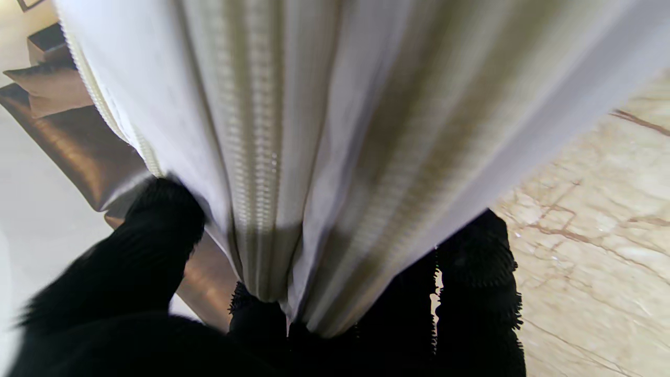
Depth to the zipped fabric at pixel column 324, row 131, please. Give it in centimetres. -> 5.6
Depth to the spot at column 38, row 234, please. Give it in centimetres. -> 41.0
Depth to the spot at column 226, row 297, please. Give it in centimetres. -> 39.8
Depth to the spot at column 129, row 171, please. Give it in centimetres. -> 48.7
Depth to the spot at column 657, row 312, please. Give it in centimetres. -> 16.6
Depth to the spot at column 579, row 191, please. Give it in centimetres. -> 15.0
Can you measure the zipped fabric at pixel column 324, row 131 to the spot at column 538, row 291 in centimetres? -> 25.5
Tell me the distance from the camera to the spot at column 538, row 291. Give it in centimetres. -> 22.6
